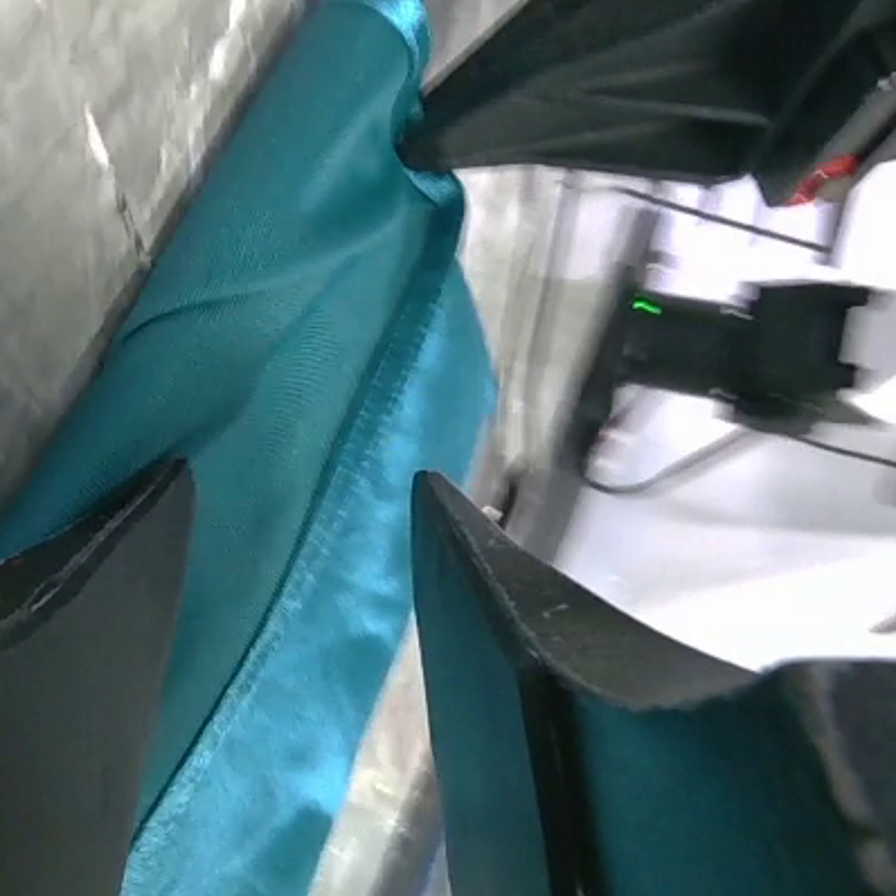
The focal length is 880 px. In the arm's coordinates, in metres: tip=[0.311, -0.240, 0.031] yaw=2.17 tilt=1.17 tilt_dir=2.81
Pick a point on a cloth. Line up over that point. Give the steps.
Cloth: at (300, 354)
Spot straight below the gripper: (215, 471)
Gap right in the picture ≈ 0.027 m
Gap up in the picture ≈ 0.016 m
Picture right, in the arm's axes = (cos(yaw), sin(yaw)) = (cos(2.17), sin(2.17)) = (-0.564, 0.826)
Picture up, in the arm's axes = (-sin(yaw), cos(yaw)) = (-0.826, -0.564)
Move = gap right · picture right + gap up · picture up = 0.027 · (-0.564, 0.826) + 0.016 · (-0.826, -0.564) = (-0.028, 0.013) m
New position = tip + move = (0.311, -0.240) + (-0.028, 0.013) = (0.283, -0.227) m
Length of the move = √((-0.028)² + 0.013²) = 0.031 m
Lined up before moving (within 0.02 m)? 0.031 ≥ 0.02, so no
